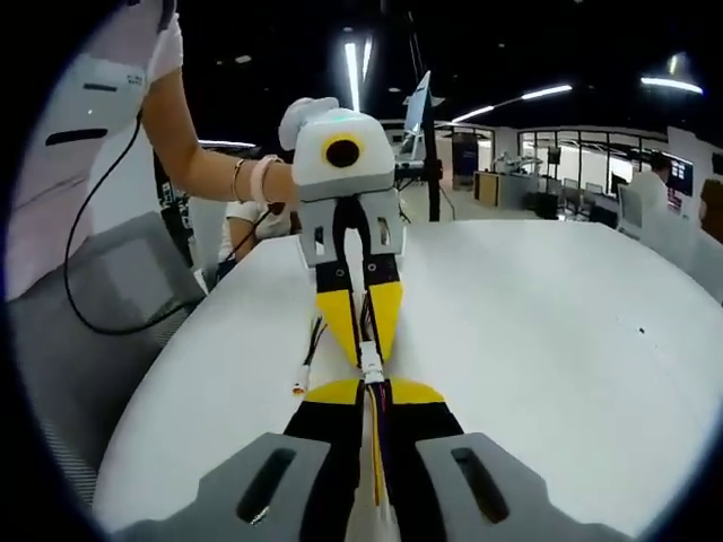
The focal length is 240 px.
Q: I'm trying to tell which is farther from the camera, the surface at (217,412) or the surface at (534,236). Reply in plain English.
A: I'd go with the surface at (534,236).
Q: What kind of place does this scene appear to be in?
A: It appears to be an open office or lab with a dark ceiling and bright strip lights.
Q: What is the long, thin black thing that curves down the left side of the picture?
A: It is a black cable.
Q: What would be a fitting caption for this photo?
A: Two yellow-tipped grippers meet at a small wired connector.
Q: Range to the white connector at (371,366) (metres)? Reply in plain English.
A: Maybe 0.133 m.
